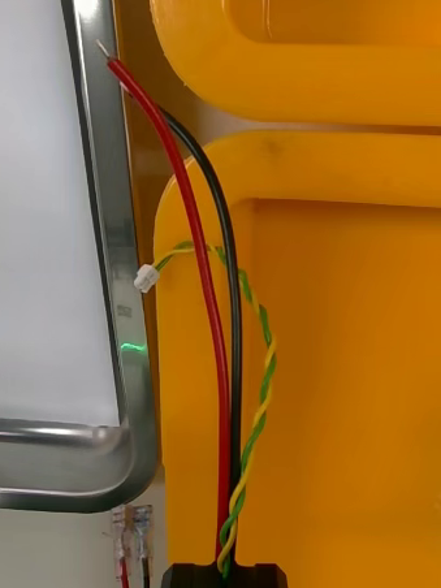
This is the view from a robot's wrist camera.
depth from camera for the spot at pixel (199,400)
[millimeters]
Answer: about 139 millimeters
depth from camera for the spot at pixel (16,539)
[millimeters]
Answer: about 263 millimeters
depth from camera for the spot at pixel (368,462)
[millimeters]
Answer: about 215 millimeters
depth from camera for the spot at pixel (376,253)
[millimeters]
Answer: about 185 millimeters
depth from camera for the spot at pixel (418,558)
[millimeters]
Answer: about 228 millimeters
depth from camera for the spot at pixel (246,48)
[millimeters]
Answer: about 108 millimeters
